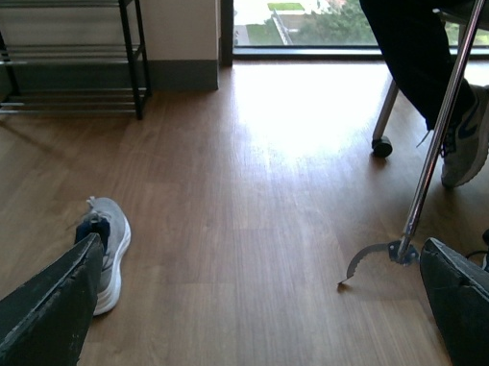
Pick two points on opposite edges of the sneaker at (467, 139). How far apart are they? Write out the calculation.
Actual span ≈ 25.5 cm
Edges: (452, 186), (485, 86)
Span in the image = sqrt((485 - 452)^2 + (186 - 86)^2) = 105 px
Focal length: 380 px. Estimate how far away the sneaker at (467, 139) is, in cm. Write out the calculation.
Distance from the camera = focal length * actual span / span in the image = 380 * 25.5 / 105 = 92.3 cm
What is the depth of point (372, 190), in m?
0.966
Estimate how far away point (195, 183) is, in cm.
98.2
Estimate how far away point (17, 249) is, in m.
0.786
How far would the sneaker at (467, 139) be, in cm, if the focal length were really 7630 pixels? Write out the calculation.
Distance from the camera = focal length * actual span / span in the image = 7630 * 25.5 / 105 = 1853.0 cm
